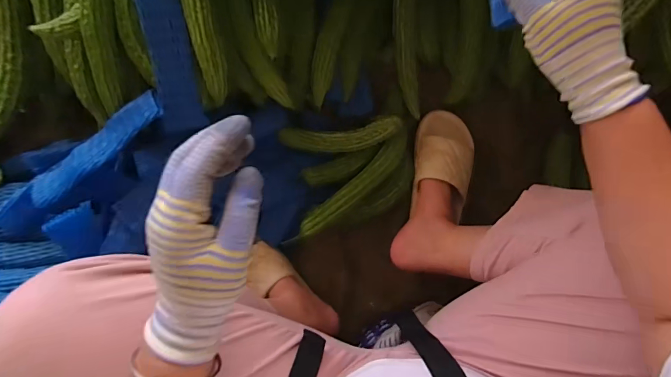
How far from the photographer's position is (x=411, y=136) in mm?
687

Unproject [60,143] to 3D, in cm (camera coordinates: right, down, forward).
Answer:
(-45.4, -7.5, 68.8)

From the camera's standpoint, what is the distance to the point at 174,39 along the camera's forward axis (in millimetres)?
547

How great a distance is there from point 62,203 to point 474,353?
58.4 centimetres

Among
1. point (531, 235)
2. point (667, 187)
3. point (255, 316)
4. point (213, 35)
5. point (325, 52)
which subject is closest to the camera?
point (667, 187)

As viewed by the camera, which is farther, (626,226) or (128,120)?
(128,120)

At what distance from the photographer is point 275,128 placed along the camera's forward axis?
67.5 cm

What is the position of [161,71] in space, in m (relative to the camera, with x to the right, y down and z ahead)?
(-0.235, -0.160, 0.555)

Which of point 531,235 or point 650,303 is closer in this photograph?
point 650,303

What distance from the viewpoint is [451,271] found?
59.0cm

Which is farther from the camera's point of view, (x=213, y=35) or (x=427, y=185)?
(x=427, y=185)

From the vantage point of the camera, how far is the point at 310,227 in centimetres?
63.2

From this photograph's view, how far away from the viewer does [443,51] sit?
658 mm

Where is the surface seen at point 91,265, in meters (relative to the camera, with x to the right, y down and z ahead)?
(-0.227, 0.072, 0.389)

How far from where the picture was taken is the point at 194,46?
21.32 inches

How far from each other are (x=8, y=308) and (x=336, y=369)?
309 millimetres

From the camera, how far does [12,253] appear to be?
2.059 feet

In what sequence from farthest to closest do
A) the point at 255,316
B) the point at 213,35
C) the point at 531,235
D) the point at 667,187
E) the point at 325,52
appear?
the point at 325,52, the point at 213,35, the point at 531,235, the point at 255,316, the point at 667,187

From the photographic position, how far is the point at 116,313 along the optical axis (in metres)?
0.392

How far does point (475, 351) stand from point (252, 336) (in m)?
0.245

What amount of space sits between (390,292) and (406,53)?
41.8 cm

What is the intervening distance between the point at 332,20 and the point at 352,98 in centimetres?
12.5

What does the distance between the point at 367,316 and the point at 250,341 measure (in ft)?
1.106
